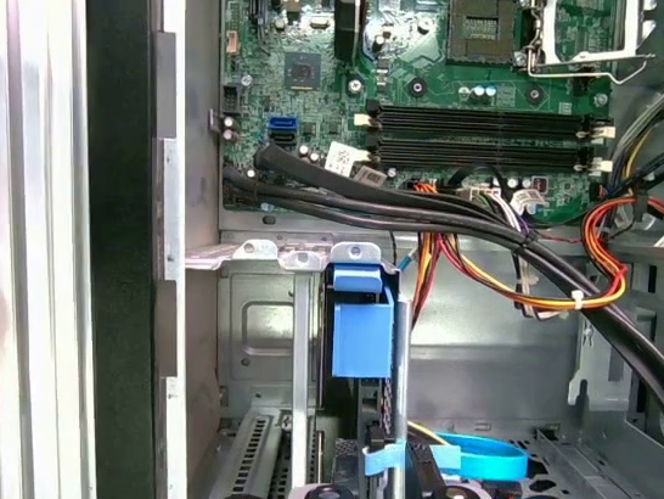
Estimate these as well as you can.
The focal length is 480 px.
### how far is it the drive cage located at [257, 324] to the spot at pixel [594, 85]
approx. 27 centimetres

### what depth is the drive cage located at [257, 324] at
approx. 32 centimetres

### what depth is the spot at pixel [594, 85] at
approx. 30 centimetres

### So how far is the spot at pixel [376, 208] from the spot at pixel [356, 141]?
approx. 8 centimetres

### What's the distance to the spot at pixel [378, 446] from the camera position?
approx. 16 centimetres

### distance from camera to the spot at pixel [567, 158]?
approx. 30 centimetres

